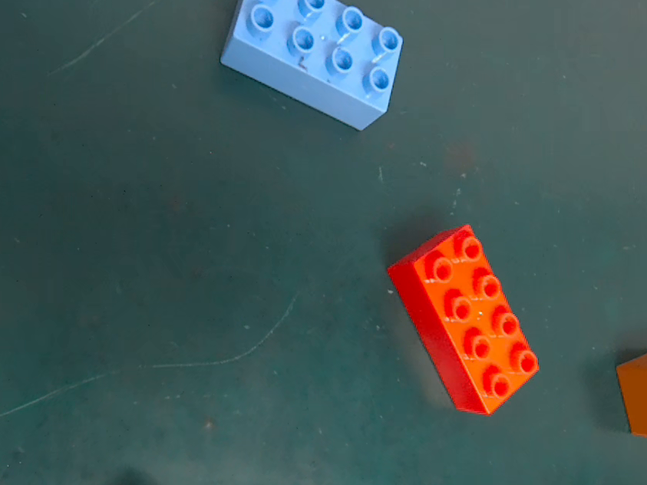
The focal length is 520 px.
The long blue brick at column 307, row 42 — real length, in cm? Number only.
Answer: 6.2
Need depth of the long blue brick at column 307, row 42 from the camera. I need it in cm. Number only.
Answer: 18.5
